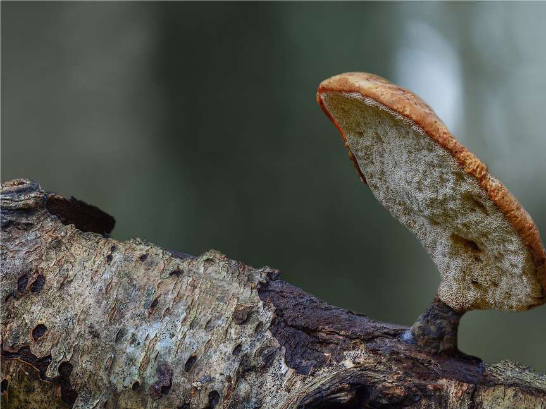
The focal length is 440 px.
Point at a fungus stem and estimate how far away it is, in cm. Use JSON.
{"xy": [438, 329], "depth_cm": 8.1}
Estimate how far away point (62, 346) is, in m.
0.075
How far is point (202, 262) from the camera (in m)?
0.085
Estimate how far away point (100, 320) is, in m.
0.076
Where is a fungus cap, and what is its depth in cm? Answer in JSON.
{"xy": [440, 196], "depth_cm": 6.6}
